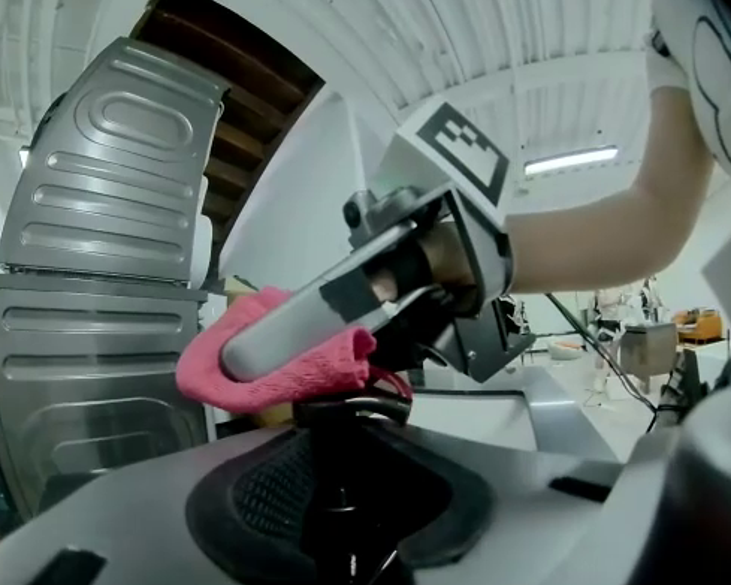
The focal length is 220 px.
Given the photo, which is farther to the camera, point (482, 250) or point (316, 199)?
point (316, 199)

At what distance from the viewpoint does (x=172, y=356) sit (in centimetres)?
40.0

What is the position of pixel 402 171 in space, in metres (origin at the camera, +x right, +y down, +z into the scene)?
(0.023, -0.070, 0.124)

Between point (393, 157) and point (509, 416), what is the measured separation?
523mm

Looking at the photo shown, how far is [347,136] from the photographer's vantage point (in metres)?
1.36

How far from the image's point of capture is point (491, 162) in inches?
5.14

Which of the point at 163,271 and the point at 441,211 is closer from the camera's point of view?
the point at 441,211

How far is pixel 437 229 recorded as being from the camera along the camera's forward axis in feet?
0.41

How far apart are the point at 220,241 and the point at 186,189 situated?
63.76 inches

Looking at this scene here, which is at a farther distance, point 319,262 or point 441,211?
point 319,262

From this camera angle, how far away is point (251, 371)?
97 mm

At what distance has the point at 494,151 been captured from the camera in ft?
0.44

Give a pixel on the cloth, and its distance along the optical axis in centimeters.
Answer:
[308,370], 9.9 centimeters

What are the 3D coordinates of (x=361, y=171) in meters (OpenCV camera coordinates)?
(-0.014, -0.748, 1.320)

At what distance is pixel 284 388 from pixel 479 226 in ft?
0.44

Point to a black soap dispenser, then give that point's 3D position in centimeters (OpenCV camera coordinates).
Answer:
(343, 464), at (-0.7, 7.0, 7.6)

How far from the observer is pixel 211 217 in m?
1.65

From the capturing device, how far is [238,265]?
74.32 inches

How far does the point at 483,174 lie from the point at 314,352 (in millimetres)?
141
